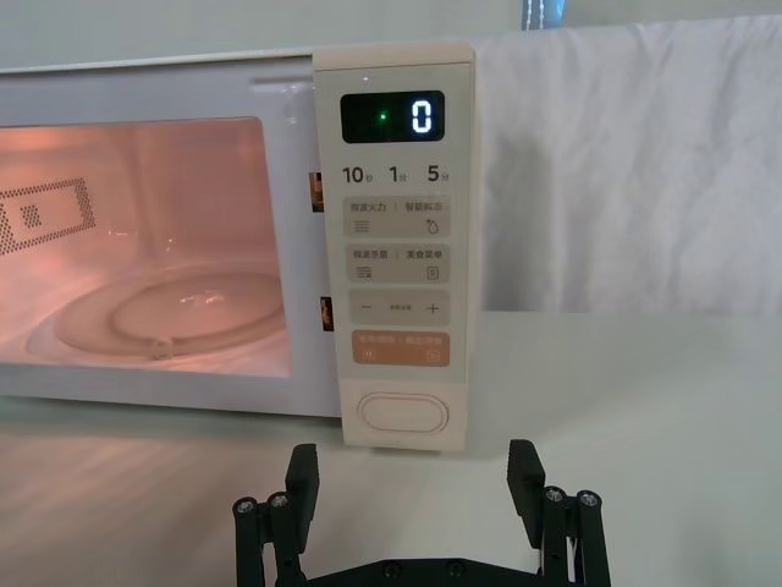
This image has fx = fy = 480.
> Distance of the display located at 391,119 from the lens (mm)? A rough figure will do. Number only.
243
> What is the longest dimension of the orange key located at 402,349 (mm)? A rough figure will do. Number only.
59
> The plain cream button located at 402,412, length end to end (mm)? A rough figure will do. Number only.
58
